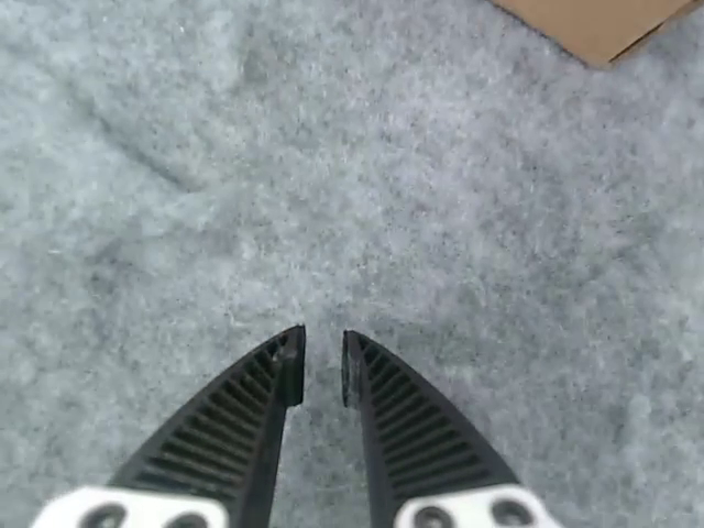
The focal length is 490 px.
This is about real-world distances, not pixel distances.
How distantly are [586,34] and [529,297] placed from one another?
8.3 centimetres

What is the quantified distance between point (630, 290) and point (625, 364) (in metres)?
0.02

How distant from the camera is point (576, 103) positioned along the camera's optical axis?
6.25 inches

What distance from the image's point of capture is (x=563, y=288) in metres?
0.15

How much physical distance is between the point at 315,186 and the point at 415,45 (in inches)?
2.13

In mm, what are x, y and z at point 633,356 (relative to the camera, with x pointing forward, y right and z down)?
(155, 84, 28)

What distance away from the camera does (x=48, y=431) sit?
12.9cm

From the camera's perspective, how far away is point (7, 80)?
0.13 m

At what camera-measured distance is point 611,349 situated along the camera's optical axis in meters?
0.15

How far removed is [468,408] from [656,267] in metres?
0.08

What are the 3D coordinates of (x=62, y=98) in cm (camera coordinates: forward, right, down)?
(13.8, -8.3, -4.6)

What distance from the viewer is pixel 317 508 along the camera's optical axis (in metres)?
0.14

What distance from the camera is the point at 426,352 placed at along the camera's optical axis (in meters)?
0.15

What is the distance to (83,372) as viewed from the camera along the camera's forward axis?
0.13m
